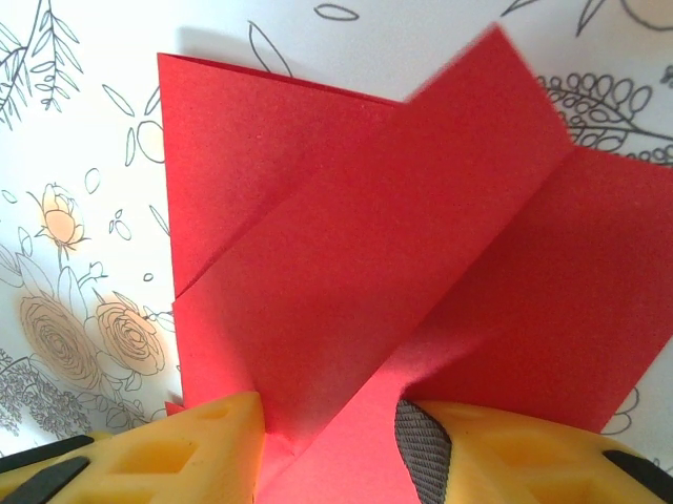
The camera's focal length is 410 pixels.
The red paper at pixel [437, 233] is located 0.05 metres from the end effector's fingertips.
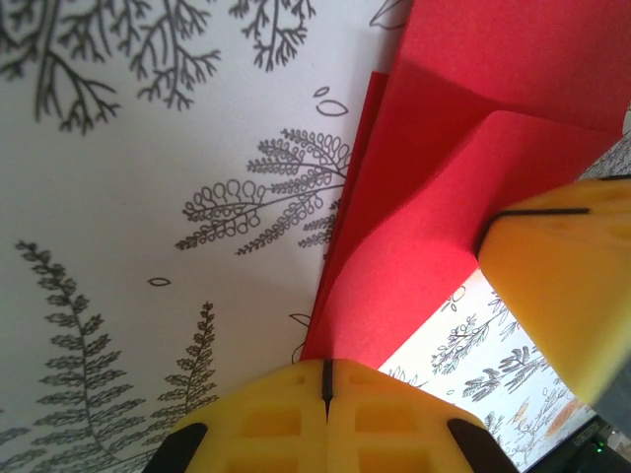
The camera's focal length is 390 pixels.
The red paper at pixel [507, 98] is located 0.08 metres from the end effector's fingertips.
